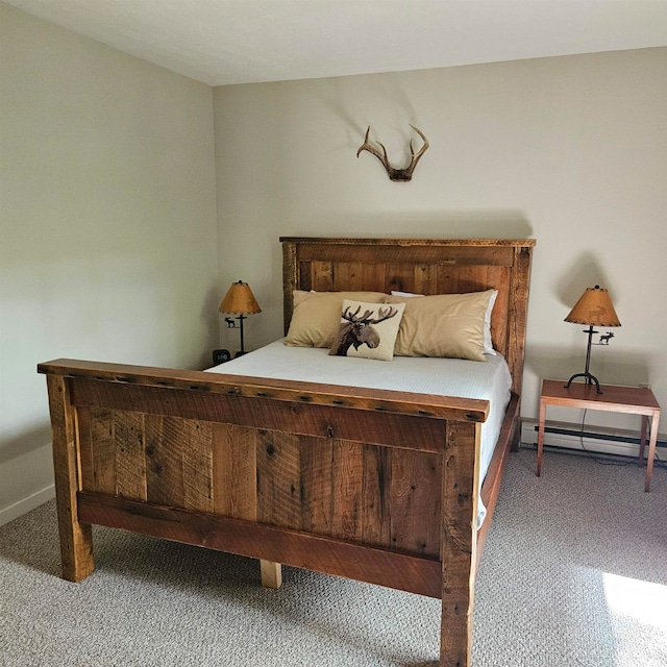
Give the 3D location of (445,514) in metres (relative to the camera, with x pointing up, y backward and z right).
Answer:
(-0.54, -1.74, 0.33)

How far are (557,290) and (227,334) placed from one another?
90.7 inches

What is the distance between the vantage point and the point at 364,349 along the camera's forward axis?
10.4 ft

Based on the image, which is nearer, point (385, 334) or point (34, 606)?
point (34, 606)

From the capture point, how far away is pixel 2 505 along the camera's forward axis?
109 inches

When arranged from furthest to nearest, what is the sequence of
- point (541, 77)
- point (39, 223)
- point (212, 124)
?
point (212, 124) → point (541, 77) → point (39, 223)

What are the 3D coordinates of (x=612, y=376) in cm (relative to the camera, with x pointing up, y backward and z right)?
(-26, -349, 166)

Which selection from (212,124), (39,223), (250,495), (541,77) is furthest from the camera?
(212,124)

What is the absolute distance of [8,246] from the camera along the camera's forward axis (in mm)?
2691

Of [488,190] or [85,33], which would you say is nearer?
[85,33]

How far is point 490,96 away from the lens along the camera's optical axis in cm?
349

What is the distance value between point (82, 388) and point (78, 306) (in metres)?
1.08

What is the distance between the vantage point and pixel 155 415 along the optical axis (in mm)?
2102

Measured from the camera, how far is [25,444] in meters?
2.88

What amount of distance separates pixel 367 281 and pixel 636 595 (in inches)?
88.6

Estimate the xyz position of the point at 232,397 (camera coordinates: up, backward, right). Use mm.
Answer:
(-214, -1957, -336)

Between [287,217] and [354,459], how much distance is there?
255 centimetres

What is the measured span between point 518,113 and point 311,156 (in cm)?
134

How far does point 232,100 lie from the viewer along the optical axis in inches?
160

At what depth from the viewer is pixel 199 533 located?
2100 millimetres

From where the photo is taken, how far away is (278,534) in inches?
78.3

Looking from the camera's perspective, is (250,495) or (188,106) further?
(188,106)

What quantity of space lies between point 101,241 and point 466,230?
2.16 m
